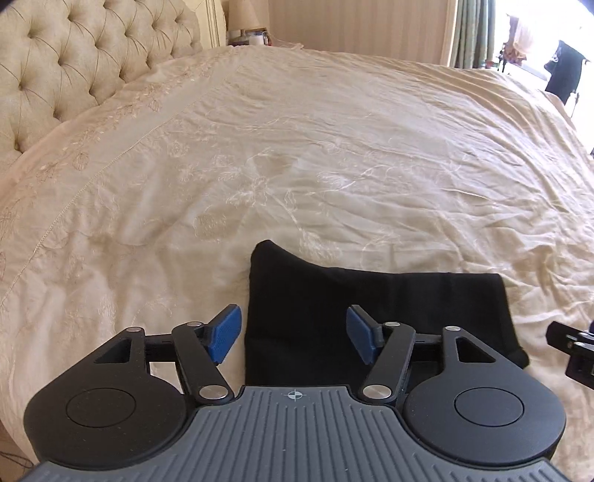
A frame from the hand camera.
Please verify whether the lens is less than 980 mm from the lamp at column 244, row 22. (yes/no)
No

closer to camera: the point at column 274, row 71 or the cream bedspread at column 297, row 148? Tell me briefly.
The cream bedspread at column 297, row 148 is in front.

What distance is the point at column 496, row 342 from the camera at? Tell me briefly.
Looks like 245 mm.

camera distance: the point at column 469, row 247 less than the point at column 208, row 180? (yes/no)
Yes

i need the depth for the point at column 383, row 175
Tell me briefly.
That's 471 mm.

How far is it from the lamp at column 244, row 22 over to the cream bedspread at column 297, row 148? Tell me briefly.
I get 1559 mm.

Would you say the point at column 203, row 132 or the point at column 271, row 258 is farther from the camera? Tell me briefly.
Farther: the point at column 203, row 132

